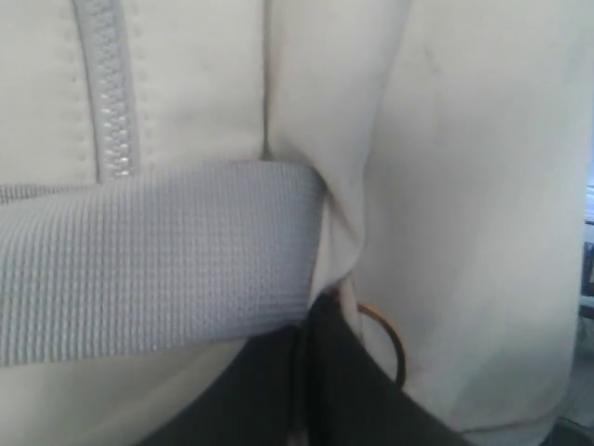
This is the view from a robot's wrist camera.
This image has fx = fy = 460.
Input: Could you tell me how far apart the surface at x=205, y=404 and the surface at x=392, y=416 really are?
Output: In the real scene, the surface at x=205, y=404 and the surface at x=392, y=416 are separated by 0.028 metres, point to point.
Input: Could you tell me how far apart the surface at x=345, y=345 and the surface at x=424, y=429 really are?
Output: In the real scene, the surface at x=345, y=345 and the surface at x=424, y=429 are separated by 0.027 metres, point to point.
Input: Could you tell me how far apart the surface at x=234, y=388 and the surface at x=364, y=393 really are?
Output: In the real scene, the surface at x=234, y=388 and the surface at x=364, y=393 are separated by 0.021 metres, point to point.
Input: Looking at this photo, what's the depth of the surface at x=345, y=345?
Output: Seen from the camera, the surface at x=345, y=345 lies at a depth of 0.090 metres.
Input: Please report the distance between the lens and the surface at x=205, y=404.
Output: The image puts the surface at x=205, y=404 at a depth of 0.069 metres.
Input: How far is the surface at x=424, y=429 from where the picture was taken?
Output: In this image, the depth of the surface at x=424, y=429 is roughly 0.064 metres.
